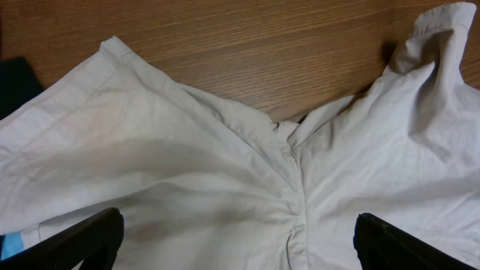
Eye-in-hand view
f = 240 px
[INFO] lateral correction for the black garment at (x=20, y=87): Left
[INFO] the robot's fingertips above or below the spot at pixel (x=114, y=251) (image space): Above
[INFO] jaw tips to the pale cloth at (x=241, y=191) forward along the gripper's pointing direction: 0.155 m
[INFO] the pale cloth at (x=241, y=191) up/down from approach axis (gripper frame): Down: 0.111 m
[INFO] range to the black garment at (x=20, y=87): 0.260 m
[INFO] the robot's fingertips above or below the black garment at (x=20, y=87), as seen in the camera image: Below
